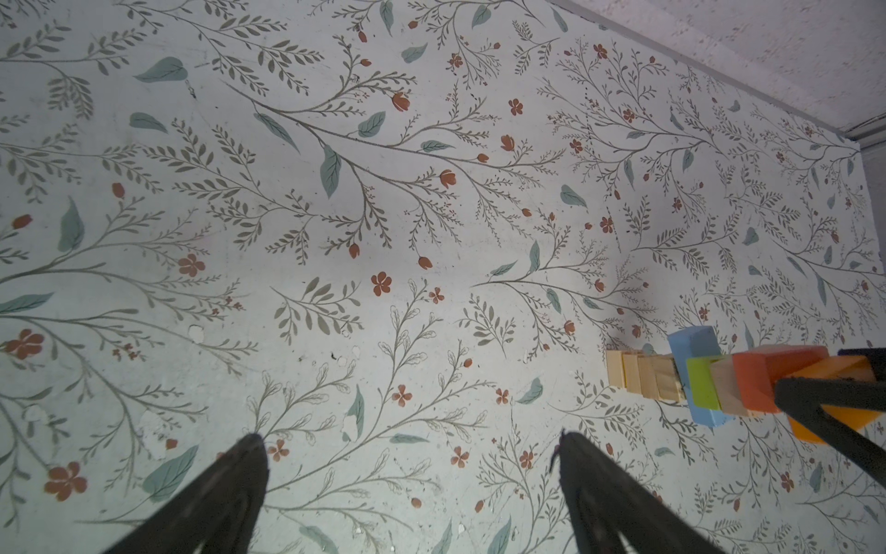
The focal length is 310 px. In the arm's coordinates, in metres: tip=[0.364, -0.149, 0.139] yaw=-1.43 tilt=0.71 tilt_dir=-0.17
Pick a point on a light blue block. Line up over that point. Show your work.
Light blue block: pixel (693, 341)
Going straight down, the gripper lands at: (366, 389)
Error right in the image ≈ 0.223 m
Error up in the image ≈ 0.030 m
Image right, in the arm's axes = (cos(yaw), sin(yaw)) = (cos(-1.43), sin(-1.43)) = (0.140, -0.990)
Image up, in the arm's axes = (-sin(yaw), cos(yaw)) = (0.990, 0.140)
Move = error right × image right + error up × image up = 0.223 × (0.140, -0.990) + 0.030 × (0.990, 0.140) = (0.061, -0.217) m
New position = tip + move = (0.364, -0.149) + (0.061, -0.217) = (0.425, -0.366) m
Length of the move = √(0.061² + (-0.217)²) = 0.225 m
Lined up to begin with (within 0.02 m)? 0.225 ≥ 0.02, so no
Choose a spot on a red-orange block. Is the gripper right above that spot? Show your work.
Red-orange block: pixel (770, 362)
Going straight down, the gripper lands at: (366, 389)
Error right in the image ≈ 0.209 m
Error up in the image ≈ 0.020 m
Image right, in the arm's axes = (cos(yaw), sin(yaw)) = (cos(-1.43), sin(-1.43)) = (0.140, -0.990)
Image up, in the arm's axes = (-sin(yaw), cos(yaw)) = (0.990, 0.140)
Move = error right × image right + error up × image up = 0.209 × (0.140, -0.990) + 0.020 × (0.990, 0.140) = (0.049, -0.204) m
New position = tip + move = (0.364, -0.149) + (0.049, -0.204) = (0.413, -0.353) m
Length of the move = √(0.049² + (-0.204)²) = 0.210 m
Lined up (within 0.02 m)? 0.210 ≥ 0.02, so no
